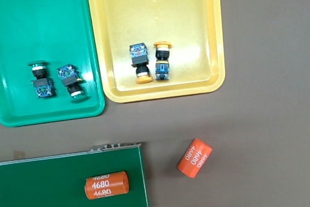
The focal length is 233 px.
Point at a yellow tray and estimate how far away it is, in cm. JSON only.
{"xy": [197, 47], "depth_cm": 50.8}
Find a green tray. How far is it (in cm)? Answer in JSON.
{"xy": [2, 65], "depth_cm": 52.3}
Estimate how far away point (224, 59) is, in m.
0.511
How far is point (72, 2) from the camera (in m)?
0.496
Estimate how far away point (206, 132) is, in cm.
54.5
